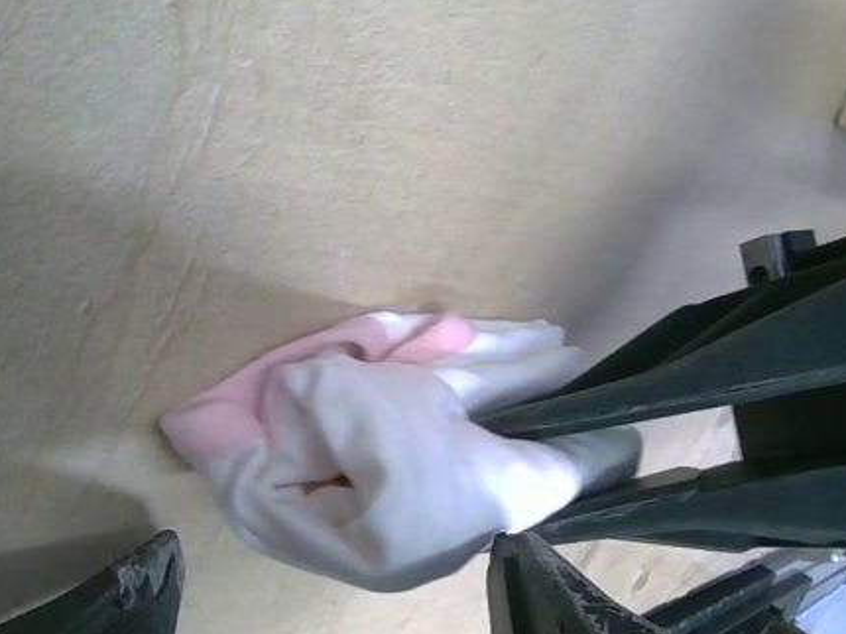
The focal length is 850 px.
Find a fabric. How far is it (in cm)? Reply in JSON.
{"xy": [370, 489], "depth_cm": 13.7}
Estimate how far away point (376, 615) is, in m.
0.220
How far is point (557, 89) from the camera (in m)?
0.170
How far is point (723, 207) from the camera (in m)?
0.248
